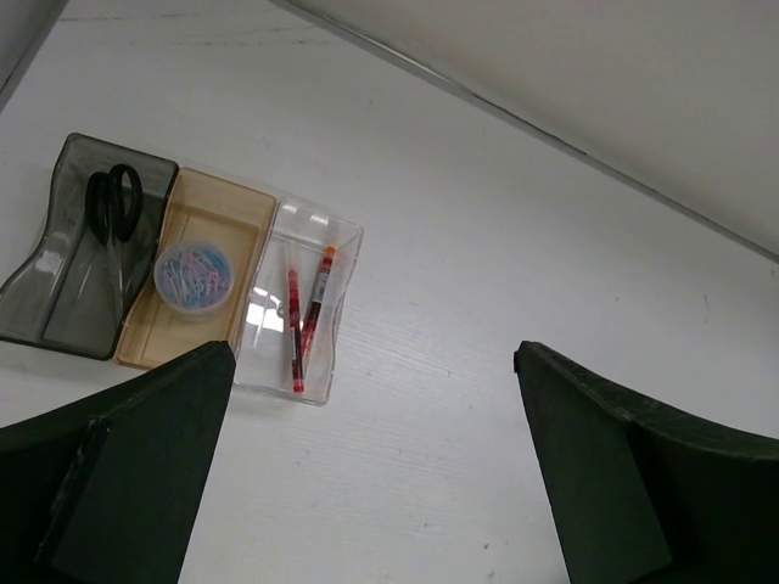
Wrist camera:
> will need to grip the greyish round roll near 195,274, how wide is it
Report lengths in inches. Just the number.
2.3
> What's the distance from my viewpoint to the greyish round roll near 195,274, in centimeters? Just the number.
37.7
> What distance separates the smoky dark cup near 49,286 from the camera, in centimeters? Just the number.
37.1
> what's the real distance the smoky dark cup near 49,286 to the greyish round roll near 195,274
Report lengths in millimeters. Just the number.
114
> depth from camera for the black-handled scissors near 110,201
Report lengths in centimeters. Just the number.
38.0
